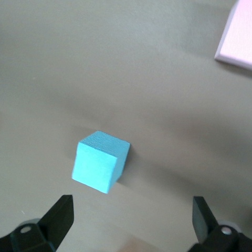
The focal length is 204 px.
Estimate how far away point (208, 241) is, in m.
0.096
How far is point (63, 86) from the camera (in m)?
0.336
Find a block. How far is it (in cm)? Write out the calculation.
Pixel: (100, 162)
Endpoints: (89, 186), (109, 134)
Size in the image = sqrt((109 - 89)^2 + (186 - 134)^2) = 56 px
True size: about 8.5 cm
Depth = focal length * true size / size in the image = 204 * 8.5 / 56 = 31.0 cm
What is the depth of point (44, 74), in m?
0.338
